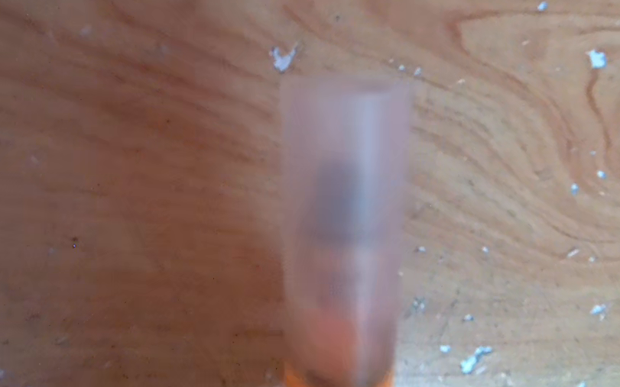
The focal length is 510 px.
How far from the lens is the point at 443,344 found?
12.2 cm

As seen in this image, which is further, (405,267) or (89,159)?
(405,267)

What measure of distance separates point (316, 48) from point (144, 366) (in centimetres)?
6.8

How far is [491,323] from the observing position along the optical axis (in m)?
0.125

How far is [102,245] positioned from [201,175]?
0.071 ft

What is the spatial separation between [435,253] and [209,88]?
0.199ft

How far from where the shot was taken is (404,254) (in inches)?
4.54

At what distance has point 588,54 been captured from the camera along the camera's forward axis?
12.2 cm

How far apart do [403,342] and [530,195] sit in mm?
45

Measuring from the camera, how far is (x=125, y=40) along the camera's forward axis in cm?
9.3

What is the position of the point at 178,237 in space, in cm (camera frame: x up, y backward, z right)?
(-0.8, -10.1, -2.5)

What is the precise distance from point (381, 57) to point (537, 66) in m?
0.040

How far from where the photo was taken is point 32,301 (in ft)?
0.314

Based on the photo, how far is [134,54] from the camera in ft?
0.308

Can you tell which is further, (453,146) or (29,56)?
(453,146)

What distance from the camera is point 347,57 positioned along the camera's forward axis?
0.105 metres

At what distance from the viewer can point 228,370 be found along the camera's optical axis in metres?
0.108

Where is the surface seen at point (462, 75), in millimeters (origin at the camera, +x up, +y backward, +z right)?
(25, -113, 34)

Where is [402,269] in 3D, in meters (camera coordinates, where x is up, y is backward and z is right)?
(-0.016, -0.116, 0.021)

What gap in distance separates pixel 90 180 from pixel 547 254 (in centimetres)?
10.6

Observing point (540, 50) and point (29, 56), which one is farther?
point (540, 50)
